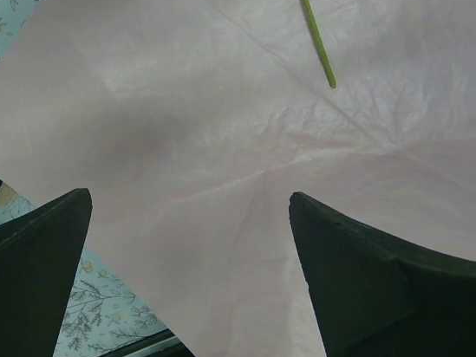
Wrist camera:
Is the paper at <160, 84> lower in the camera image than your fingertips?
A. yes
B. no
B
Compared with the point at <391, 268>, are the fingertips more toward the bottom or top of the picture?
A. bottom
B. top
B
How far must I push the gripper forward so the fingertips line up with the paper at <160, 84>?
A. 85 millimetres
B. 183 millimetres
B
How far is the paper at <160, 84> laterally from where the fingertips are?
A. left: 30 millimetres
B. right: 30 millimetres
A
